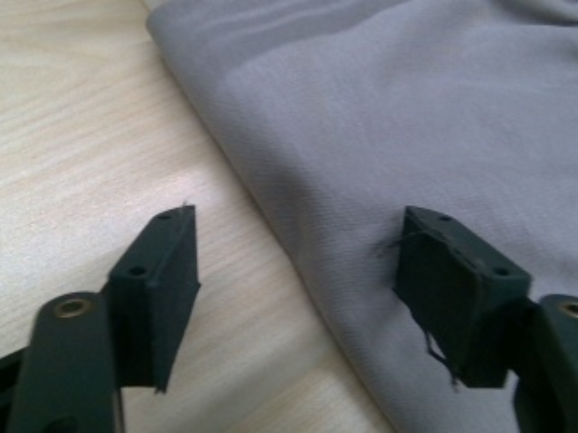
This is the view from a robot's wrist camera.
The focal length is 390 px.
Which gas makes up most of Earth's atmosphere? Nitrogen
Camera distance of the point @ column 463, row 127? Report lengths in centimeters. 12.7 centimeters.
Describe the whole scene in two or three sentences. A close-up view shows a piece of grey fabric lying on a pale surface with a wood-grain look. Two dark gripper fingers reach in from the bottom of the picture, one on the left and one on the right. The right finger is over the cloth, while the left one is over the bare surface.
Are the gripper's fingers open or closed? Open, with a gap between them
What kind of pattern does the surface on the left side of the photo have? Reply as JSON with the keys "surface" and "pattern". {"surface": "light tabletop", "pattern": "wood grain"}
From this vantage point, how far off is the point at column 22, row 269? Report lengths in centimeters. It's roughly 10.3 centimeters from the lens.
